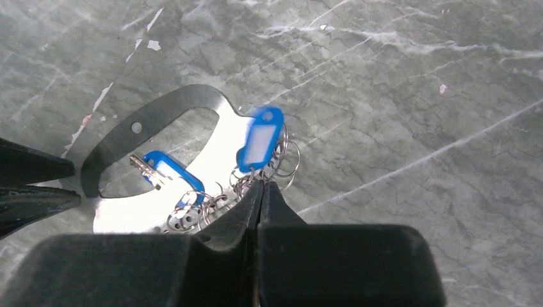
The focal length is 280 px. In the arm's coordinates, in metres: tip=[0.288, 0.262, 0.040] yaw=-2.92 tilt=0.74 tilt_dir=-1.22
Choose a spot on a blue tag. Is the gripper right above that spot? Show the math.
Blue tag: at (255, 153)
Where the gripper would land: (273, 174)
Offset right in the image ≈ -0.011 m
Offset up in the image ≈ 0.014 m
Image right, in the arm's axes = (cos(yaw), sin(yaw)) = (cos(-2.92), sin(-2.92)) = (-0.976, -0.220)
Image up, in the arm's axes = (-sin(yaw), cos(yaw)) = (0.220, -0.976)
Move = offset right * image right + offset up * image up = -0.011 * (-0.976, -0.220) + 0.014 * (0.220, -0.976) = (0.014, -0.011) m
Goal = tip + move = (0.288, 0.262) + (0.014, -0.011) = (0.302, 0.251) m
Distance to move = sqrt(0.014^2 + (-0.011)^2) = 0.018 m
Lined up (within 0.02 m)? 0.018 < 0.02, so yes
